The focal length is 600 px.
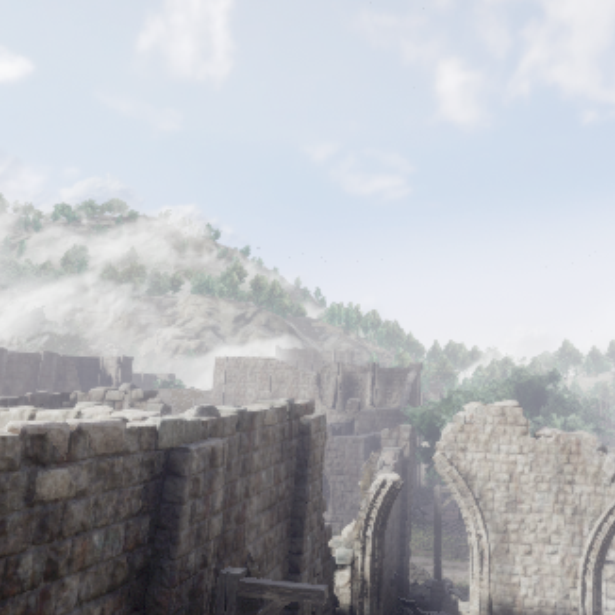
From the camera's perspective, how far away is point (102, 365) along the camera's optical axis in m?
74.6

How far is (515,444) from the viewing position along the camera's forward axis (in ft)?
56.4

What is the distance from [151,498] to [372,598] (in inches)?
440

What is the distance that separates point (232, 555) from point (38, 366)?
54.5 metres

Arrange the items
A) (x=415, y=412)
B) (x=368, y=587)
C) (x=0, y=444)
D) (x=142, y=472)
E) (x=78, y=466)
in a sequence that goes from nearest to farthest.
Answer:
(x=0, y=444) → (x=78, y=466) → (x=142, y=472) → (x=368, y=587) → (x=415, y=412)

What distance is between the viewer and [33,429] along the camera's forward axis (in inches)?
279

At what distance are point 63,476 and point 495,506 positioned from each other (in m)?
13.1

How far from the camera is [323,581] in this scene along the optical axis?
16864 millimetres

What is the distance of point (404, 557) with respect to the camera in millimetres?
27071

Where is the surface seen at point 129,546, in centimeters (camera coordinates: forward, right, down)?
(882, -226, 311)

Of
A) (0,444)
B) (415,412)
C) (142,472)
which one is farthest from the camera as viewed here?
(415,412)

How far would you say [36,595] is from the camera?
7328mm

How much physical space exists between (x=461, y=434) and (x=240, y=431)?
841cm

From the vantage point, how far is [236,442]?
11.6 m

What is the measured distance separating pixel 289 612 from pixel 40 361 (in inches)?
2079

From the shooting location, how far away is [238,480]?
11.8m

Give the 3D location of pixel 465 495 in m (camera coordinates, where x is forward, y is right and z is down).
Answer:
(17.39, 4.56, 5.26)

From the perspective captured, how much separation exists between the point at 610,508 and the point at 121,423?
44.2 ft

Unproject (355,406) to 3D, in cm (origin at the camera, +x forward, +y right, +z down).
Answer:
(6130, 521, 971)

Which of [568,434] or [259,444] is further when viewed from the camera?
[568,434]

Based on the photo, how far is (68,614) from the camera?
785 centimetres

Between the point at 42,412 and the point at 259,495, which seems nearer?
the point at 42,412

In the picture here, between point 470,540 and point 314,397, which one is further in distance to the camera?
point 314,397
